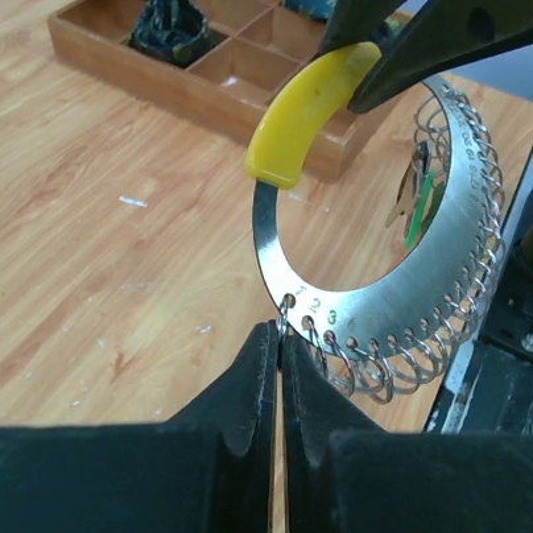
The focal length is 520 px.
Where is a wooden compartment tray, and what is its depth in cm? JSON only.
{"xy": [226, 91], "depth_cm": 47.8}
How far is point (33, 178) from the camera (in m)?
0.458
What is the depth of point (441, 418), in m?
0.359
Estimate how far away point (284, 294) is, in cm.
14.7
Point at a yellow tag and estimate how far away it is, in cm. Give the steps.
Location: (314, 95)
Endpoints: (283, 90), (328, 120)
Apparent size = sqrt((328 - 283)^2 + (120 - 90)^2) = 54 px
True size: about 1.8 cm
Distance = focal length * true size / apparent size = 520 * 1.8 / 54 = 17.3 cm
